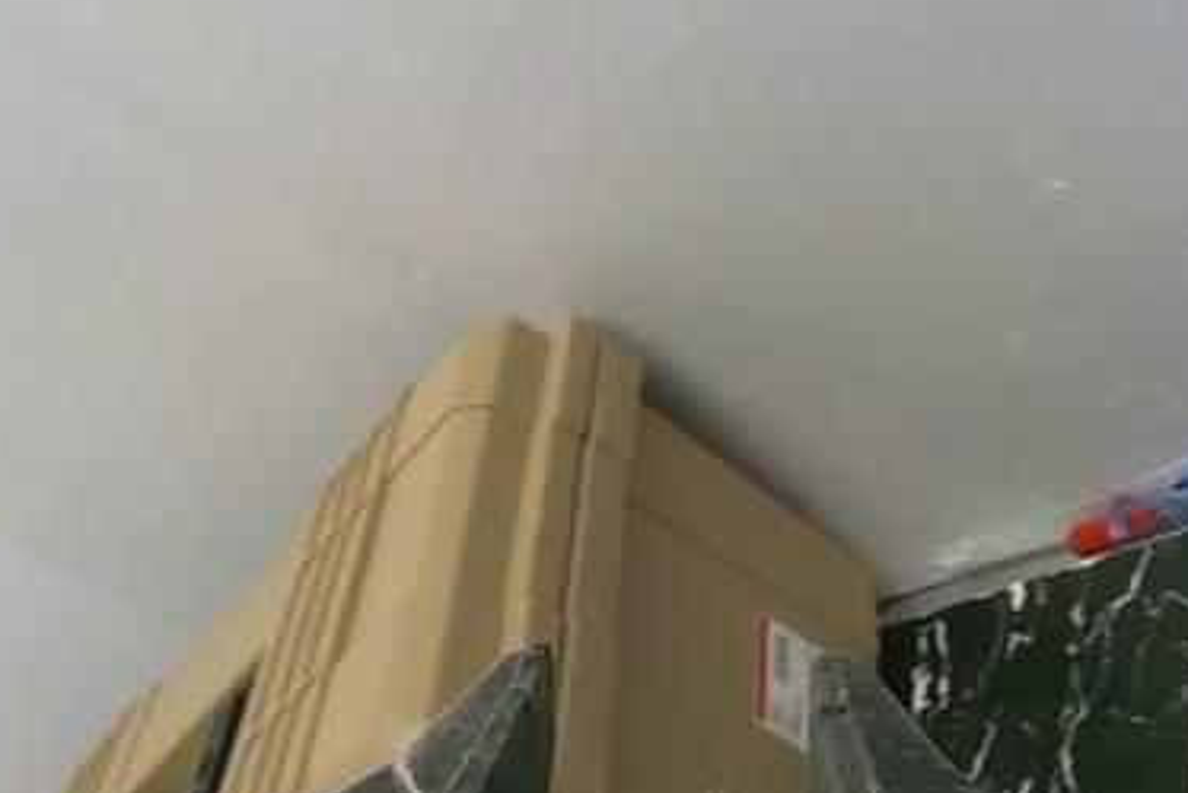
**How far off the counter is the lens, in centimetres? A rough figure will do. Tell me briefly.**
It's 34cm up.

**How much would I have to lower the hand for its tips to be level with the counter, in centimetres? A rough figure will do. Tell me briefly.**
The drop is 27cm.

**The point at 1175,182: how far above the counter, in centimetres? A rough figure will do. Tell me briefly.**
Its height is 11cm.

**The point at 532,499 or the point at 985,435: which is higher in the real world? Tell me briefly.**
It's the point at 532,499.

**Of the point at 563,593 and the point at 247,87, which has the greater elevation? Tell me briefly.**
The point at 247,87 is higher.

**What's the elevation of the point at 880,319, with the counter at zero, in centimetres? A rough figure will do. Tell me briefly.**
Its height is 11cm.

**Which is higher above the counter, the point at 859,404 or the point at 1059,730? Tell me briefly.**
The point at 859,404 is higher.

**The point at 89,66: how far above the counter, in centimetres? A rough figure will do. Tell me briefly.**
It's 37cm up.

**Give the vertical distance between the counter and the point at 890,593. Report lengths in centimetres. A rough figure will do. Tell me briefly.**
It's 0cm up.

